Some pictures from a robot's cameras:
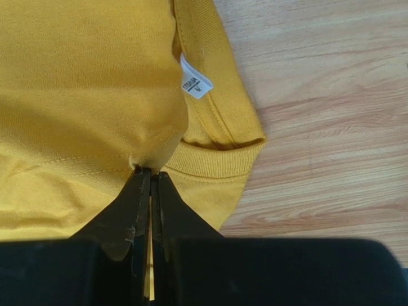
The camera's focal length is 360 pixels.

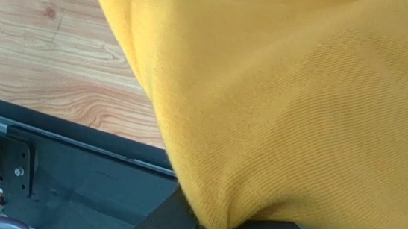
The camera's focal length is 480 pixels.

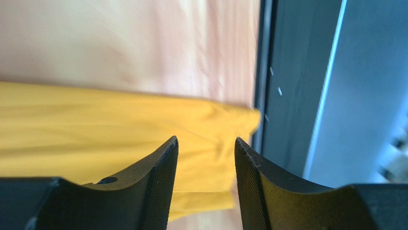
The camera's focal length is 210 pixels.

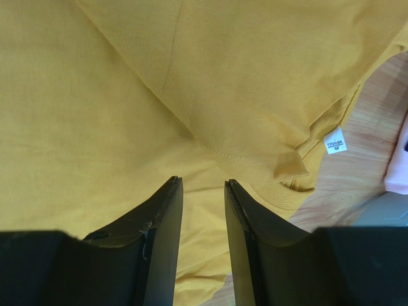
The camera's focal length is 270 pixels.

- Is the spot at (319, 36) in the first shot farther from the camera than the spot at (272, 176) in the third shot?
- yes
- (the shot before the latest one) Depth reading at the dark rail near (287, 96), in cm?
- ~31.8 cm
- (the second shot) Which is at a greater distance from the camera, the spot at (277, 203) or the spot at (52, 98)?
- the spot at (52, 98)
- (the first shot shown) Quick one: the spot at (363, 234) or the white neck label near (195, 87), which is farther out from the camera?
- the spot at (363, 234)
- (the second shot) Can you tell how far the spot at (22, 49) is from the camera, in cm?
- ~56.8 cm
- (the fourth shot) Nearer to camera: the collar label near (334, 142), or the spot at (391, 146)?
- the collar label near (334, 142)
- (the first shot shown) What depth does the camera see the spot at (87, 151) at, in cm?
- ~20.2 cm
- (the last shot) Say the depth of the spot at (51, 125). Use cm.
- ~13.2 cm
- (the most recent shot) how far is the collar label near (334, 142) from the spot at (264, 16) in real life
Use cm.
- ~11.3 cm
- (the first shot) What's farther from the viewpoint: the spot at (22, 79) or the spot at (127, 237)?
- the spot at (22, 79)
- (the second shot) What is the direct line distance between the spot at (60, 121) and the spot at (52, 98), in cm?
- ~2.8 cm
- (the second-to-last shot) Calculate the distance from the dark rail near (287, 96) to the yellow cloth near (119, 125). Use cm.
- ~24.2 cm
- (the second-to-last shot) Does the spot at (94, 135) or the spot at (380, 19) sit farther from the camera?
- the spot at (380, 19)
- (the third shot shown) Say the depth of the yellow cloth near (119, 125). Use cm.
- ~22.4 cm
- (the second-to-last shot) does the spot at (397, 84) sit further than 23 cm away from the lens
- yes
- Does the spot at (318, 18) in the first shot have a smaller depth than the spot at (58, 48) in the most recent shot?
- no
